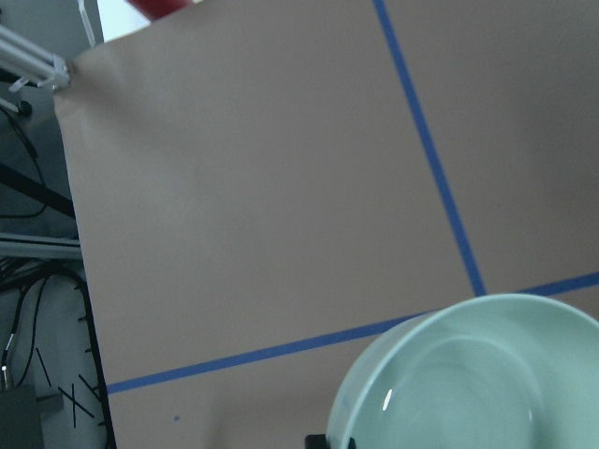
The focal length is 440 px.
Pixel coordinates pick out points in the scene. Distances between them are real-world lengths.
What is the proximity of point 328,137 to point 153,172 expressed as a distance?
20.1 centimetres

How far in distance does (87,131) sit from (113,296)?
0.199 m

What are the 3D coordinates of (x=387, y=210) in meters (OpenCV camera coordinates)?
(0.082, -0.015, 0.407)

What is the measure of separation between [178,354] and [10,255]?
91.1cm

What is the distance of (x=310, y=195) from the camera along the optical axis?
0.430m

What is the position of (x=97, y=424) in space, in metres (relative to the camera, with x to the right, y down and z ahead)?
(-0.615, 0.601, 1.321)

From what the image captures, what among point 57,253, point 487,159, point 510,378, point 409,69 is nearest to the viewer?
point 510,378

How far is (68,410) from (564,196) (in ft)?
4.919

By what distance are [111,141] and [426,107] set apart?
351mm

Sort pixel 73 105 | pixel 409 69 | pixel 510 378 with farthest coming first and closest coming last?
pixel 73 105 > pixel 409 69 > pixel 510 378

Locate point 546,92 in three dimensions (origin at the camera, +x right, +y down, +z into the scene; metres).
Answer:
(0.214, -0.118, 0.378)

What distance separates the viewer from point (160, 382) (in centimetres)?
45.7

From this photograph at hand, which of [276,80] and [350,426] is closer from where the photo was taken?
[350,426]

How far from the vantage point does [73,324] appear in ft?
4.550

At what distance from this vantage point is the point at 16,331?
1.450 m

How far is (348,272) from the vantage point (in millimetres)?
412

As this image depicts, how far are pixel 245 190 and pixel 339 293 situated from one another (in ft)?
0.468

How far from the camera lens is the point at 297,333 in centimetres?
42.0

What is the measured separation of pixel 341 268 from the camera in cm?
41.4

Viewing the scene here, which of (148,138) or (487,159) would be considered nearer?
(487,159)

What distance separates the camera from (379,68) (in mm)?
422

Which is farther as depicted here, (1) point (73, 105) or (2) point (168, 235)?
(1) point (73, 105)

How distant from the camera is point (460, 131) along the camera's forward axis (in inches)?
15.55
